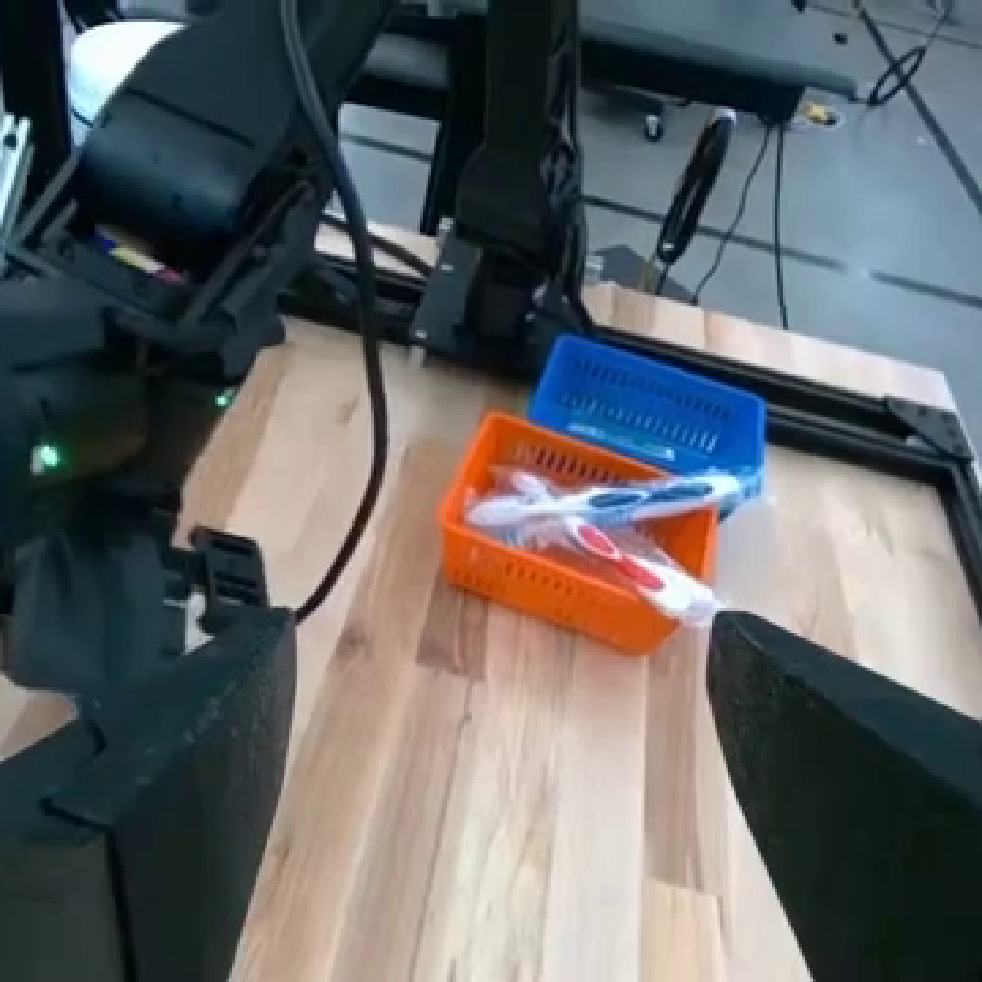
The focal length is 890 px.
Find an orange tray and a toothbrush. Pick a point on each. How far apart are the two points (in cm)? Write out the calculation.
Orange tray: at (525, 582), depth ≈ 49.6 cm
Toothbrush: at (612, 506), depth ≈ 50.9 cm
Difference in the image plane ≈ 6.7 cm
Depth difference = 50.9 − 49.6 = 1.3 cm
Distance = √(difference in the image plane² + depth difference²) = √(6.7² + 1.3²) = 6.8 cm
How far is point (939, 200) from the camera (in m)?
3.378
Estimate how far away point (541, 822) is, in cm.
43.0
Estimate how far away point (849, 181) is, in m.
3.361
